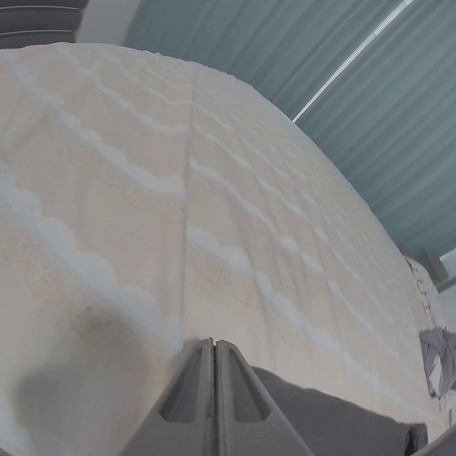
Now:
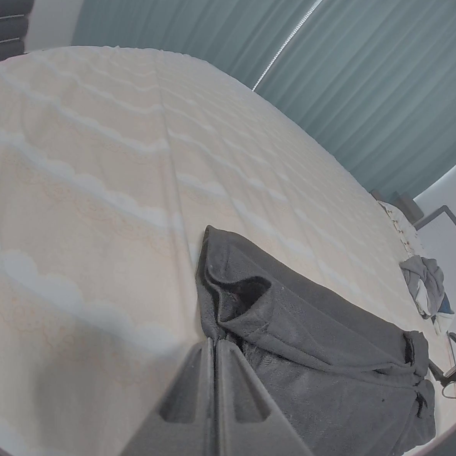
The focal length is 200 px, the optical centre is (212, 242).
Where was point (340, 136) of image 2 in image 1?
[376, 182]
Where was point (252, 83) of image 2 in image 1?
[293, 114]
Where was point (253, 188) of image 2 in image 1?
[284, 254]
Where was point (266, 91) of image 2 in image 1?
[307, 124]
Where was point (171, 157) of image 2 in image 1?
[185, 203]
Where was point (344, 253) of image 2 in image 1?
[372, 336]
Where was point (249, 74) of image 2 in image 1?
[292, 105]
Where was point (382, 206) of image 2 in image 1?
[408, 264]
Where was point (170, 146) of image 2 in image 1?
[187, 186]
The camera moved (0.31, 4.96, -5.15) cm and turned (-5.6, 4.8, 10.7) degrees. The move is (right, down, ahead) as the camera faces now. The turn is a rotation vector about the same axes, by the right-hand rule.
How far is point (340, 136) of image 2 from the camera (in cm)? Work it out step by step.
In image 1: (376, 182)
Lens distortion: too large to triangulate
Depth ~ 124.0 cm
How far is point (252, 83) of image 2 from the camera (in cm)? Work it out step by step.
In image 1: (293, 114)
Lens distortion: too large to triangulate
Depth ~ 114.4 cm
